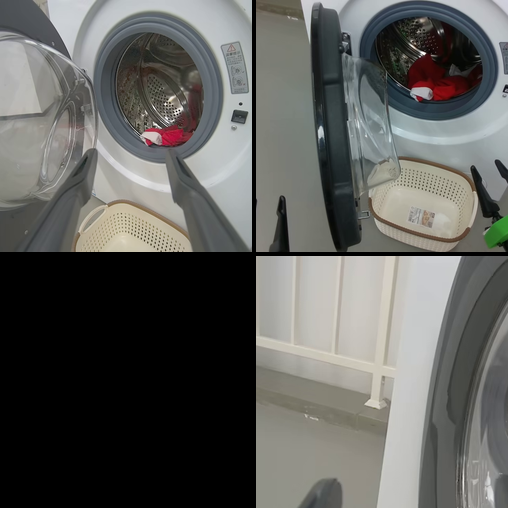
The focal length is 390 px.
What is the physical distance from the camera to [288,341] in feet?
5.490

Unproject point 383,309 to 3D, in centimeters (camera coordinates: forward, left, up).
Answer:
(144.4, -0.9, 24.9)

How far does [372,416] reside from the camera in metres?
1.564

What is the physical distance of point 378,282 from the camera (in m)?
1.478

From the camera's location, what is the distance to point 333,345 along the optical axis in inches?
61.97

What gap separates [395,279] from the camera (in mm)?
1400

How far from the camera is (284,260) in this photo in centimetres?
158.7

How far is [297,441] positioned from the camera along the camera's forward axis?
142.1 cm

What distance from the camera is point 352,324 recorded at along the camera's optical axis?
1.556 metres

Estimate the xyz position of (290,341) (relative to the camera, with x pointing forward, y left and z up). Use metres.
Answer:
(1.660, 0.366, 0.153)

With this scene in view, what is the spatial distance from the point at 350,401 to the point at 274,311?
1.531ft

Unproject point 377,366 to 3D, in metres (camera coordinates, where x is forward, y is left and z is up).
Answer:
(1.531, 0.013, 0.053)

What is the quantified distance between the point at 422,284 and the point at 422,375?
0.380ft

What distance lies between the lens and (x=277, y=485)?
1.111 meters
